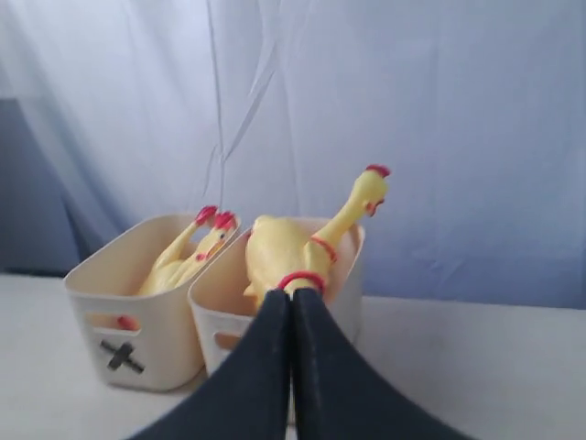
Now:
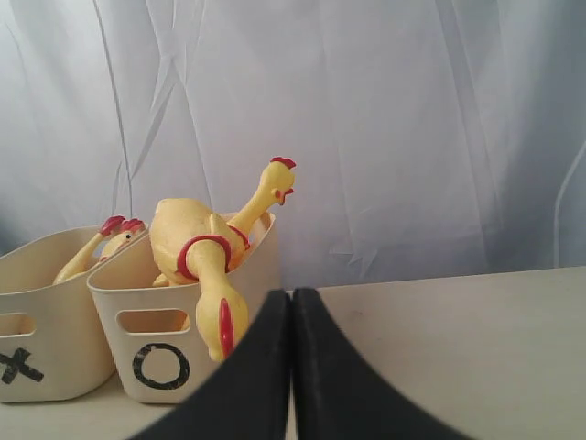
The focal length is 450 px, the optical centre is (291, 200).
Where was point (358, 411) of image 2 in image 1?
on the gripper
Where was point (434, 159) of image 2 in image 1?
[545, 176]
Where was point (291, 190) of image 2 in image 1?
[382, 200]
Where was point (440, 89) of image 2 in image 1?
[565, 101]
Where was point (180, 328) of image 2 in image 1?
hidden
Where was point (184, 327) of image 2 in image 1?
hidden
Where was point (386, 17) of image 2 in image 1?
[512, 17]
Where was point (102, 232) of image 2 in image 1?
[197, 221]
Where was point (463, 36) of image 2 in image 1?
out of view
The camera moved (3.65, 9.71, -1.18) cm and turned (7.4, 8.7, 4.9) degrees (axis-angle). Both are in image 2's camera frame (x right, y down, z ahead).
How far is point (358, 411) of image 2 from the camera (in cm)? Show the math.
In image 1: it moves with the camera, so can't triangulate
Depth ≈ 6.5 cm
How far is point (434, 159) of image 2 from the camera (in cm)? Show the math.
In image 1: (545, 176)
Lens distortion: small
With the camera's turn undone = (545, 176) rotated by (-7.4, -8.7, -4.9) degrees = (461, 217)
Shift in y = 217 − 159 = 58 px
Pixels from centre = 217 − 200 = 17 px
Depth = (focal length × move down − pixels from centre × move ahead) ÷ shift = (450 × 9.71 − 17 × (-1.18)) ÷ 58 = (4369.5 − (-20.06)) ÷ 58 = 4389.56 ÷ 58 = 75.7 cm
